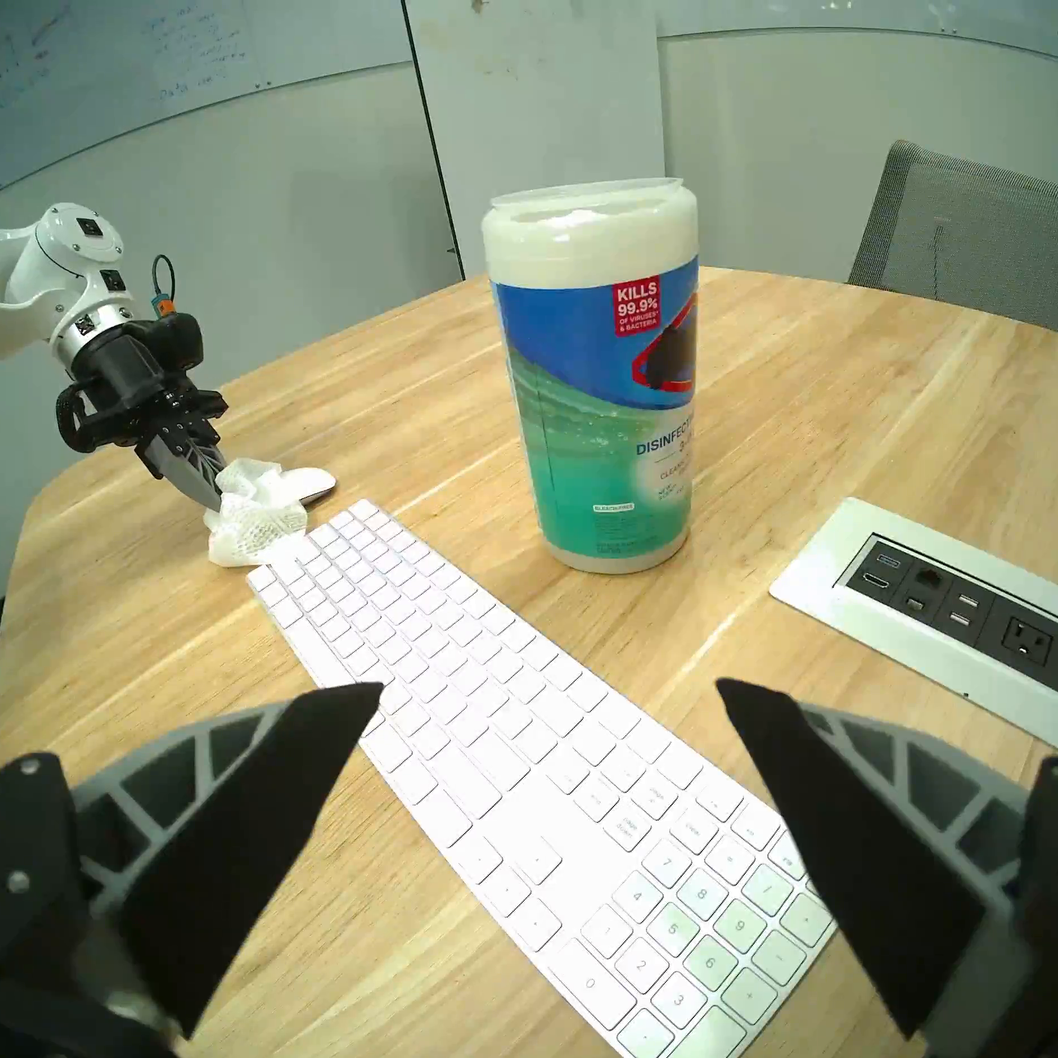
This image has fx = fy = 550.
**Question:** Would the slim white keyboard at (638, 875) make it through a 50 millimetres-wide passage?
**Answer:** No.

